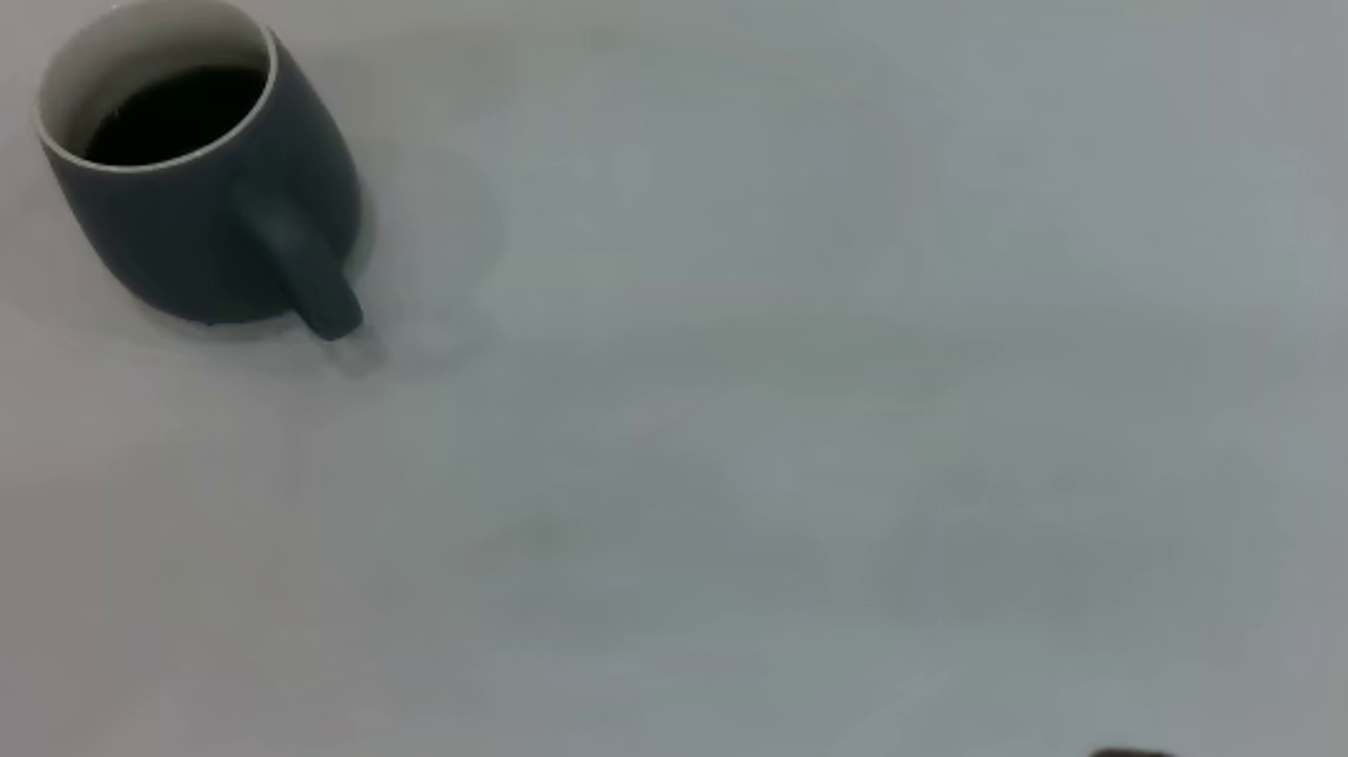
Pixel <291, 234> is 4.8 cm above the tabletop.
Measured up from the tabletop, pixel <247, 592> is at 0.0 cm.
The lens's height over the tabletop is 46.8 cm.
